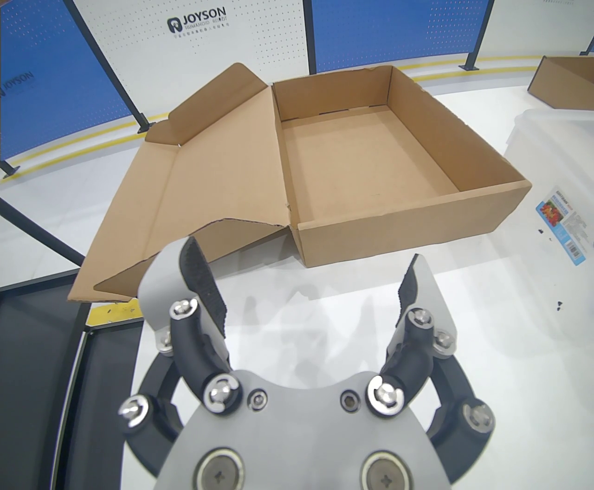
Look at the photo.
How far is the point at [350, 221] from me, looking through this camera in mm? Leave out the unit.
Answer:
186
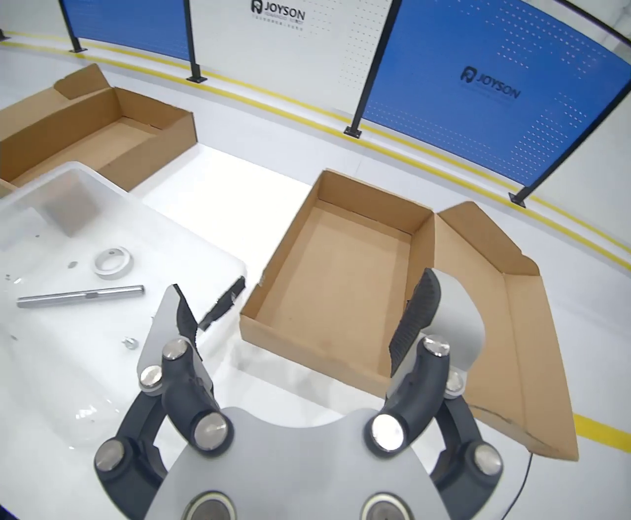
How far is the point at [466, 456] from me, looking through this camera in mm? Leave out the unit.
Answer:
63
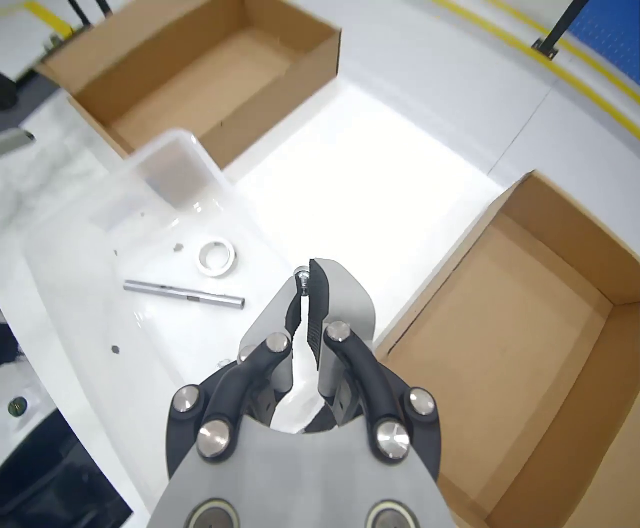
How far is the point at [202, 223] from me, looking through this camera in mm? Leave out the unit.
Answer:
315
